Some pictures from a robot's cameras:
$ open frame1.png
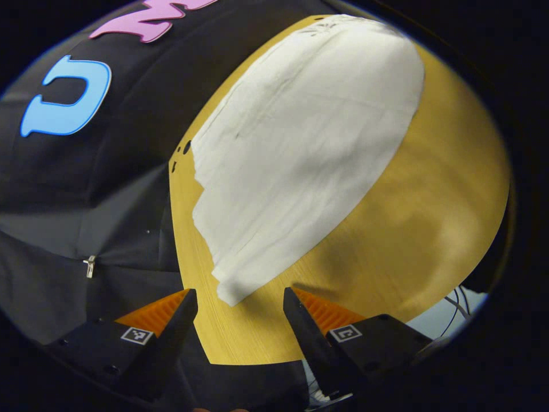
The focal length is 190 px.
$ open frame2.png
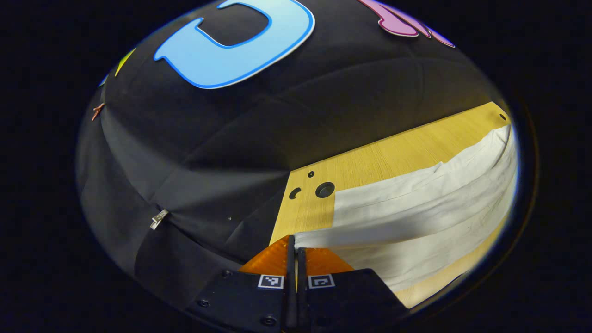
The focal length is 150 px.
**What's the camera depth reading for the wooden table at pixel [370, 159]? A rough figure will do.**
Approximately 370 mm

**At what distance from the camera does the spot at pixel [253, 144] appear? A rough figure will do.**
Approximately 374 mm

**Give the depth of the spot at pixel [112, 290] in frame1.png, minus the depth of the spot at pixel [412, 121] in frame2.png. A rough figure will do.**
88 mm

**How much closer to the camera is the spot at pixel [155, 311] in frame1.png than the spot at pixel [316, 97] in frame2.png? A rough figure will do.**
177 mm

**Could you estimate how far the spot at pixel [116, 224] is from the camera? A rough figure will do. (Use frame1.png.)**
Approximately 500 mm

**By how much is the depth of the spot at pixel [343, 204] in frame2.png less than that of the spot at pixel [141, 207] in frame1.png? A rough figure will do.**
264 mm

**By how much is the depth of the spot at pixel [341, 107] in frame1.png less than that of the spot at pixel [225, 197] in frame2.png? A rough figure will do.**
292 mm

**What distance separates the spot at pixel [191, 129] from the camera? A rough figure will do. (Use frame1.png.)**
Approximately 544 mm

